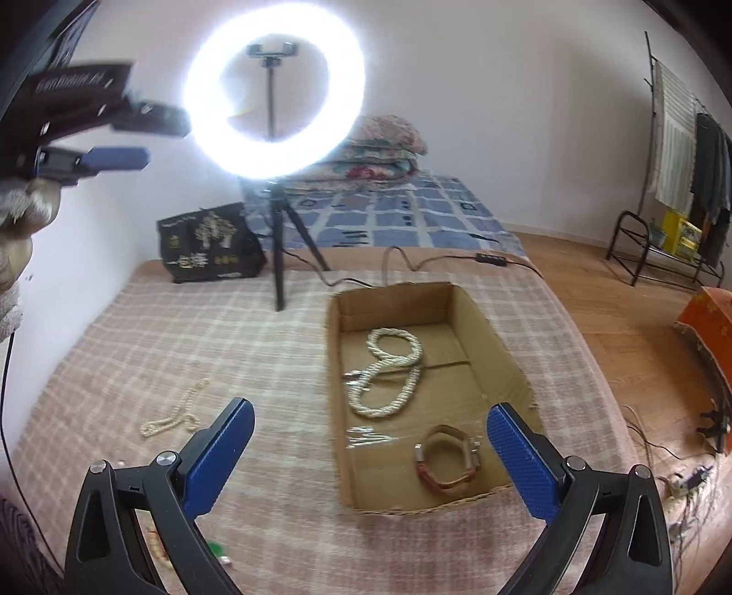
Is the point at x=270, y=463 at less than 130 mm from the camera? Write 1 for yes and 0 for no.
0
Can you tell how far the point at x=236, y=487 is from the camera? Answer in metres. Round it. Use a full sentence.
The camera is separated from the point at x=236, y=487 by 0.21 m.
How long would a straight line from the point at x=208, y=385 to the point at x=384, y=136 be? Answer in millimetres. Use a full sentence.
A straight line from the point at x=208, y=385 to the point at x=384, y=136 would be 996 mm long.
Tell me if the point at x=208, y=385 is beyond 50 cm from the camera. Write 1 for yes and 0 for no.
0
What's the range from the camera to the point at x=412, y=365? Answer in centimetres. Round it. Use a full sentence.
The point at x=412, y=365 has a depth from the camera of 32 cm.
